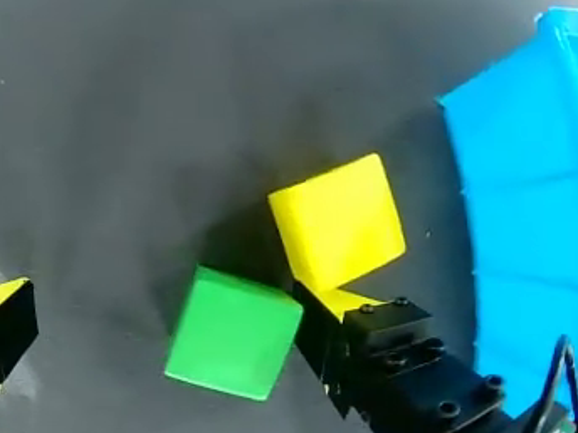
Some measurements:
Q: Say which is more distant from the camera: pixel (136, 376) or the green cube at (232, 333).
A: pixel (136, 376)
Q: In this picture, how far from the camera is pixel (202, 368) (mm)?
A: 83
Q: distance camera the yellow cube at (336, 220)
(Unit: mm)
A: 91
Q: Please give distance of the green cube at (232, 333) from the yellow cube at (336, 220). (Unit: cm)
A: 3.8
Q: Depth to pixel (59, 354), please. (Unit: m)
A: 0.101
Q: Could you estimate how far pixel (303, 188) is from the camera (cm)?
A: 8.9
